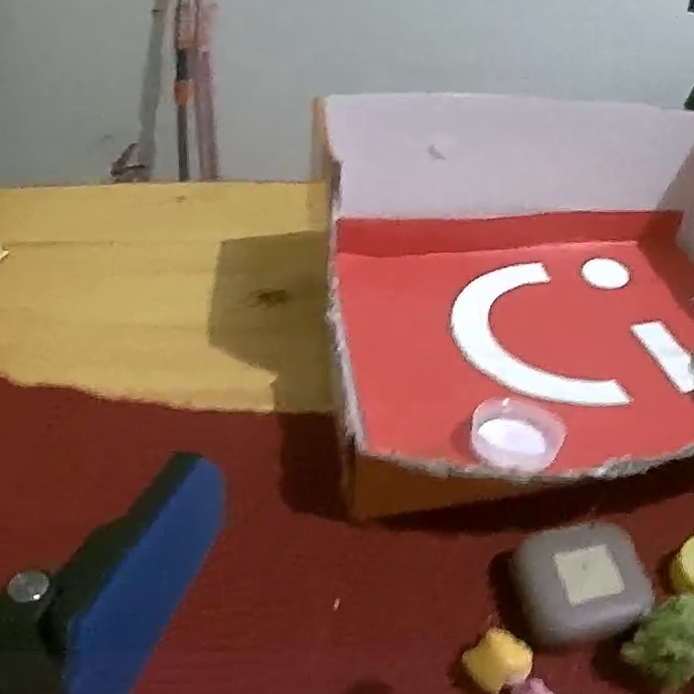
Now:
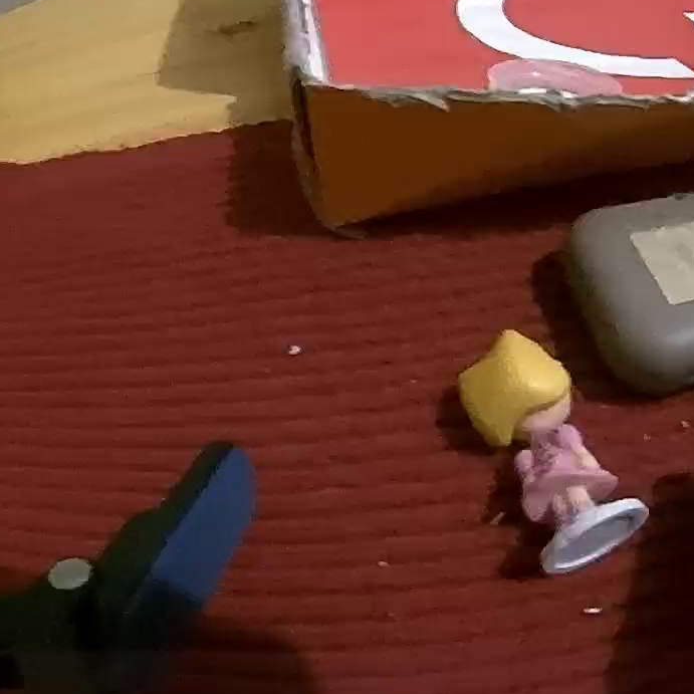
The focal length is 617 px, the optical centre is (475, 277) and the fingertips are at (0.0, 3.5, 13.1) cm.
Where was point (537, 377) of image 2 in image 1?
[511, 657]
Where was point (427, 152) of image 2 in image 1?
[429, 492]
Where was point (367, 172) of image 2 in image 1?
[387, 497]
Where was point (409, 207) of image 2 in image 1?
[413, 512]
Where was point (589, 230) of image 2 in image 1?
[528, 551]
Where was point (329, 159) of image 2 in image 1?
[363, 490]
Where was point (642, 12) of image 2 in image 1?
[597, 325]
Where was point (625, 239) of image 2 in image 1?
[550, 559]
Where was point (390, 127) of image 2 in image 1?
[408, 480]
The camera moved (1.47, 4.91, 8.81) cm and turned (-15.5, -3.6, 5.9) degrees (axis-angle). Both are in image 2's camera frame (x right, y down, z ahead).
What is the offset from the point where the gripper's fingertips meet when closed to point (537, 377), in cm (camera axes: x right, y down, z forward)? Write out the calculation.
Match in image 1: (511, 657)
Lens distortion: too large to triangulate
Estimated depth ~ 11.6 cm
Right of the camera = (x - centre x) * depth / focal length = (537 - 475) * 11.6 / 617 = 1.2 cm
Down from the camera = (y - centre y) * depth / focal length = (377 - 277) * 11.6 / 617 = 1.9 cm
From the fingertips = (right, down, depth) - fingertips = (1.2, 1.9, 11.6) - (0.0, 3.5, 13.1) = (1.2, -1.6, -1.5) cm
Between the fingers? no
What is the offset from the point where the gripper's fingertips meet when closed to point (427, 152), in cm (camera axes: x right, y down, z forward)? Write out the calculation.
Match in image 1: (429, 492)
Lens distortion: too large to triangulate
Estimated depth ~ 14.7 cm
Right of the camera = (x - centre x) * depth / focal length = (427 - 475) * 14.7 / 617 = -1.1 cm
Down from the camera = (y - centre y) * depth / focal length = (152 - 277) * 14.7 / 617 = -3.0 cm
From the fingertips = (right, down, depth) - fingertips = (-1.1, -3.0, 14.7) - (0.0, 3.5, 13.1) = (-1.1, -6.5, 1.6) cm
Between the fingers? no
